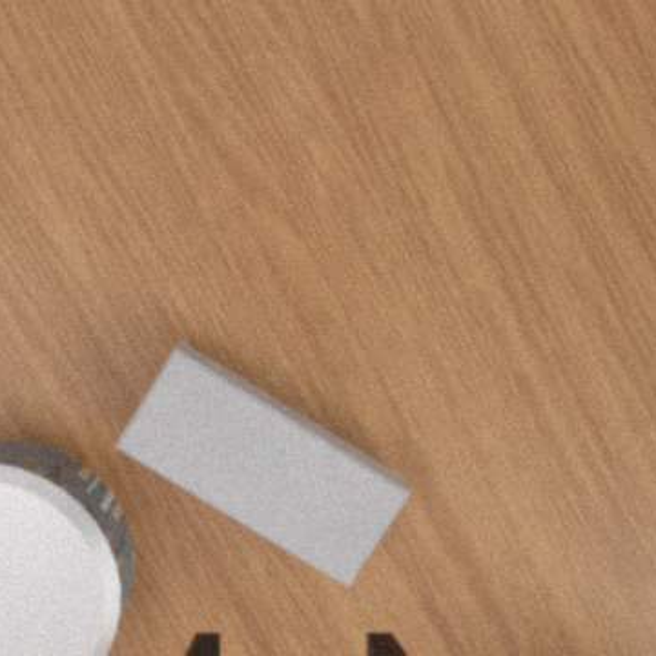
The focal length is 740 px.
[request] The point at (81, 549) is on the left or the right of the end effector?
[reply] Left
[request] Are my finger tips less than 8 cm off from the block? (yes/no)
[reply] No
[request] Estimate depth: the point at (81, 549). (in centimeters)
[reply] 22.4 cm
